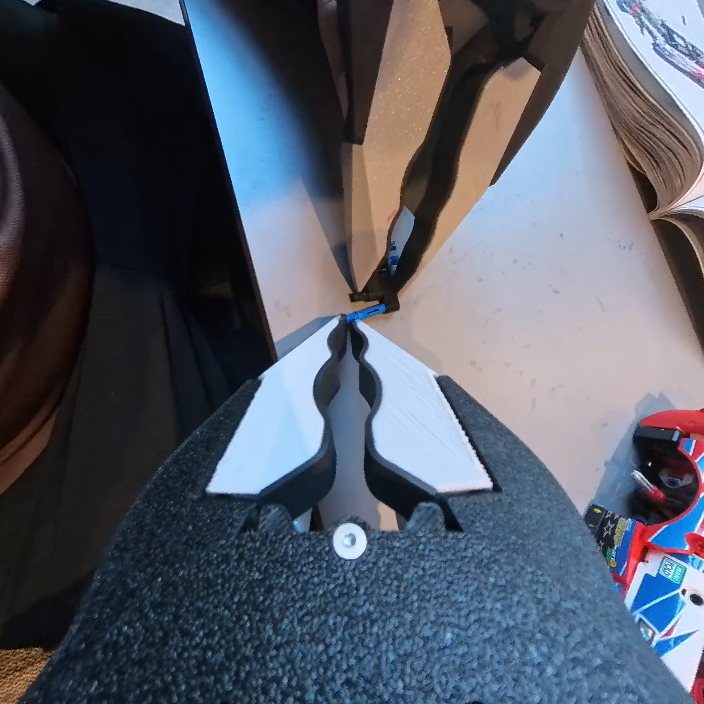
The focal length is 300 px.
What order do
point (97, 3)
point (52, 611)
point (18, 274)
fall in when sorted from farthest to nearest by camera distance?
point (97, 3) > point (52, 611) > point (18, 274)

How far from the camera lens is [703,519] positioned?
0.510 feet

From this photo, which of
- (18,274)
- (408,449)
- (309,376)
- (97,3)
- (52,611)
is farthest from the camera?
(97,3)

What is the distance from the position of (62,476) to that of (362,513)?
185 mm

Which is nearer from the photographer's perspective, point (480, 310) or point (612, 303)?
point (480, 310)

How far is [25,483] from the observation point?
176 millimetres

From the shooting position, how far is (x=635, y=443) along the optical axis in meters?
0.21

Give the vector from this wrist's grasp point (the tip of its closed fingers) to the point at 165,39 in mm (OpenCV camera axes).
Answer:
(-148, -235, 83)

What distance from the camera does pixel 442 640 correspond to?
0.135 feet

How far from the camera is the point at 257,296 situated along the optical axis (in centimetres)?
15.2

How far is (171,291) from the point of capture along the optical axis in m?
0.23

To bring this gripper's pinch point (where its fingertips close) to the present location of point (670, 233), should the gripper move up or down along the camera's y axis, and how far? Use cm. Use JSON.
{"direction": "up", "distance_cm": 8.5}

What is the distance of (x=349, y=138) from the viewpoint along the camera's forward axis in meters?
0.11

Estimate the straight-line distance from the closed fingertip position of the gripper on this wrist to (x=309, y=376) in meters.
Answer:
0.06

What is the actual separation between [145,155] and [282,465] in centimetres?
27.3

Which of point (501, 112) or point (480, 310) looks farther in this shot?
point (480, 310)

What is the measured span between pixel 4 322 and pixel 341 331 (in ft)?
0.53

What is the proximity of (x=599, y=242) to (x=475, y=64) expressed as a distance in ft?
0.58

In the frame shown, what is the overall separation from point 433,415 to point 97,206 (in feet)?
0.87

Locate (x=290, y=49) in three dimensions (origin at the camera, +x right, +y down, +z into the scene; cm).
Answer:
(-3.4, -16.6, 16.2)

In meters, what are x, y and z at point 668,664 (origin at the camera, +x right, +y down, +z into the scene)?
(0.146, 0.144, 0.136)

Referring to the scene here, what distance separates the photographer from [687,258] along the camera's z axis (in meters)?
0.25

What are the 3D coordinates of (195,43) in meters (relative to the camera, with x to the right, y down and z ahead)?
(-0.078, -0.153, 0.147)

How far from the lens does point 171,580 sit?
47mm

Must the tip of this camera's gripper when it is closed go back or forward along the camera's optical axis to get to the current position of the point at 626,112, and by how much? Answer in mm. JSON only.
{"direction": "forward", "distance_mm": 78}

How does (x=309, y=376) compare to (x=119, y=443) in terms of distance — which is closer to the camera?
(x=309, y=376)

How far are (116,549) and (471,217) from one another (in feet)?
0.71
